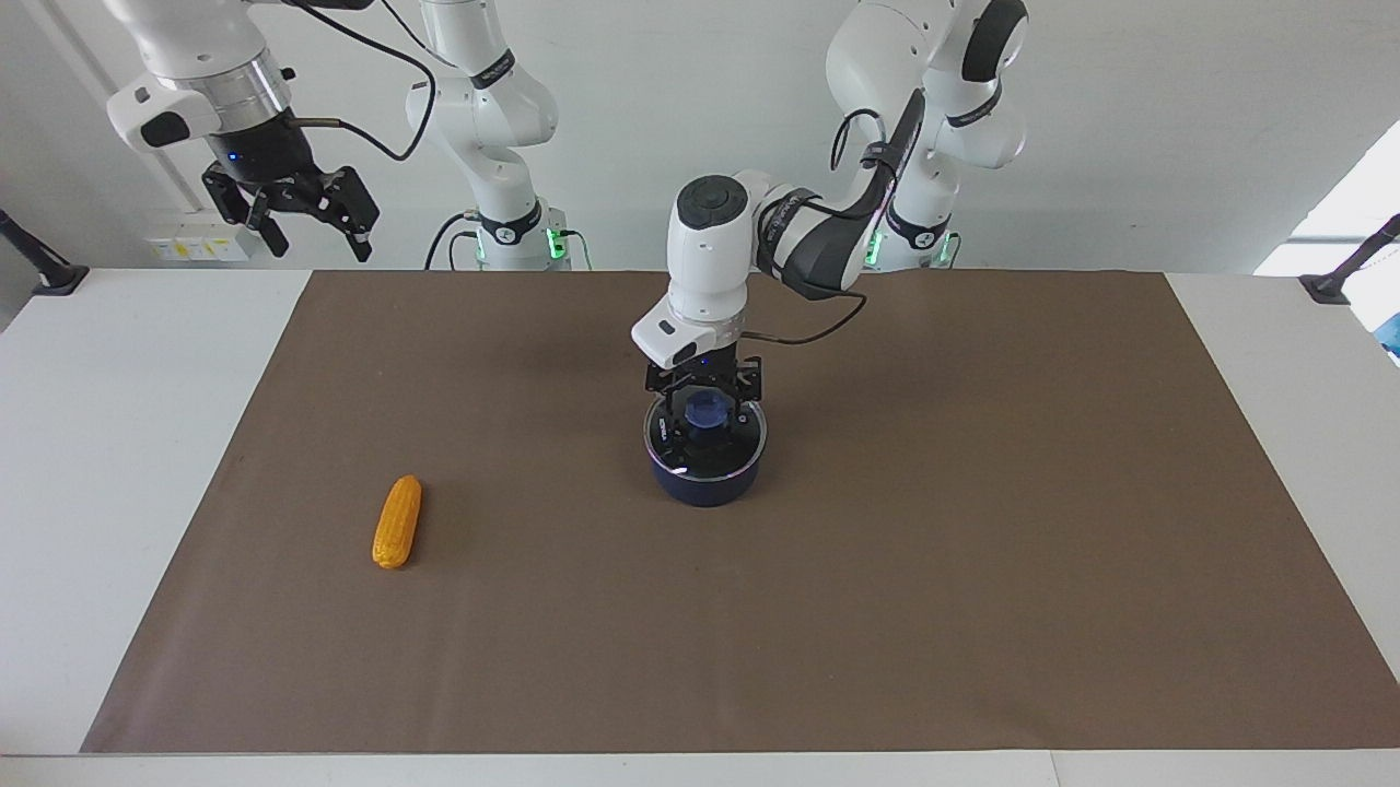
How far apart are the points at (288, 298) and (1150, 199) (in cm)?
217.1
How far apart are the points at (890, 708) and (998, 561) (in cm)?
25.8
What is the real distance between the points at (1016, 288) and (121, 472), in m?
1.471
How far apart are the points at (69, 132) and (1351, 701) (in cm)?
271.0
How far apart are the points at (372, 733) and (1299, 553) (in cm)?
124.1
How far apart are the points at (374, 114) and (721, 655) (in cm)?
155.2
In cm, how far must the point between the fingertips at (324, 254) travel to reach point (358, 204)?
10.6
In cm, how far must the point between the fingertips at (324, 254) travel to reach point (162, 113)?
20.7
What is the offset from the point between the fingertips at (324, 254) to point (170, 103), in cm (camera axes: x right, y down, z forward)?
-1.0, -7.6, -19.6
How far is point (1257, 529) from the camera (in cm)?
95.6
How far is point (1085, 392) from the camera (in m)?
1.090
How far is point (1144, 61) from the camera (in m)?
1.592
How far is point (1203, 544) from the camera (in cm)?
93.9
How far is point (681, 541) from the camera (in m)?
0.931
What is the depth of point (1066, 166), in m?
1.824
